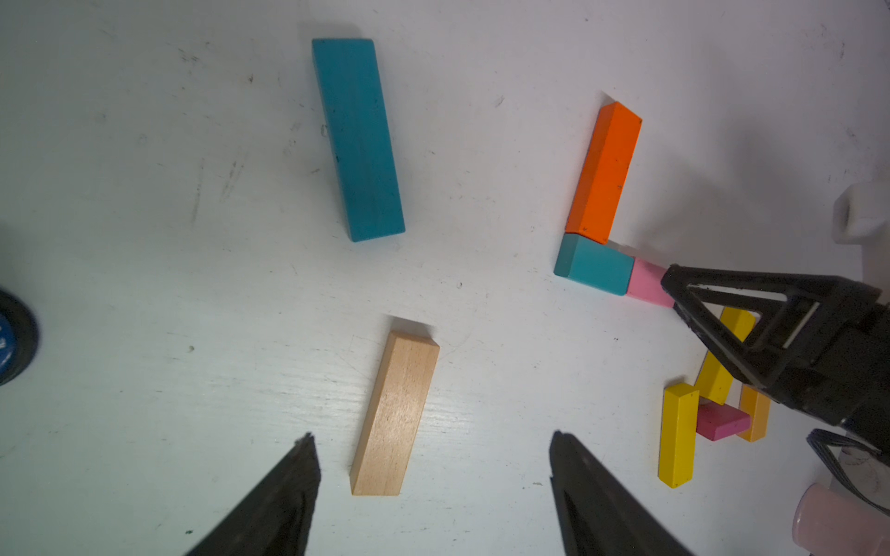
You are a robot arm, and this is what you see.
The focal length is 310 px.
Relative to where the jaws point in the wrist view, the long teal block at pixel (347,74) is 101 millimeters up.
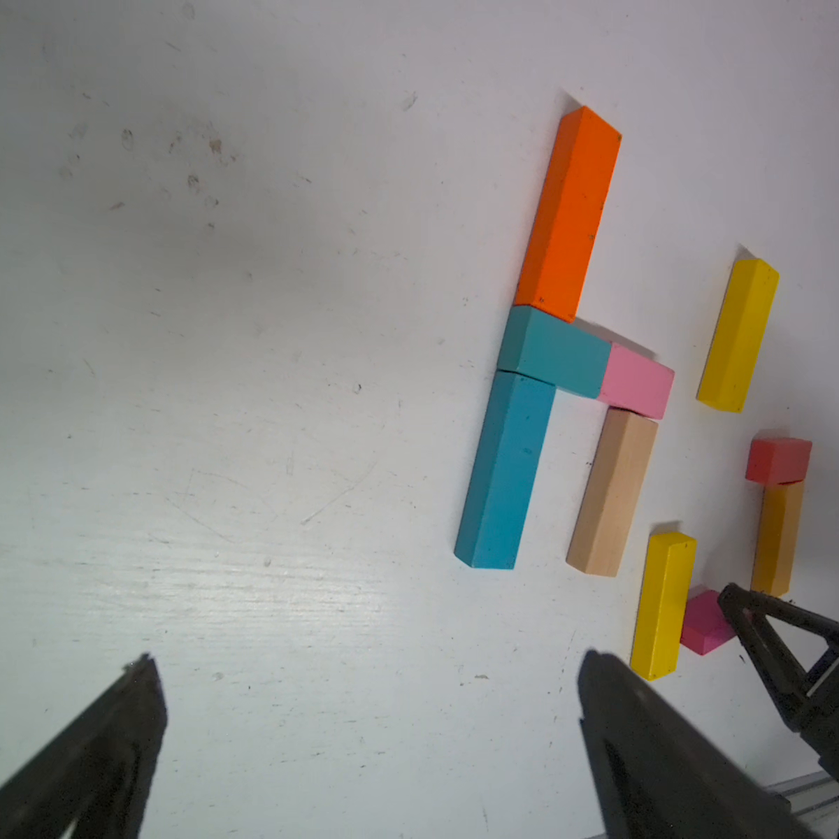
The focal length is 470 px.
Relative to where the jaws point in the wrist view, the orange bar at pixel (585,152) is 91 millimeters up.
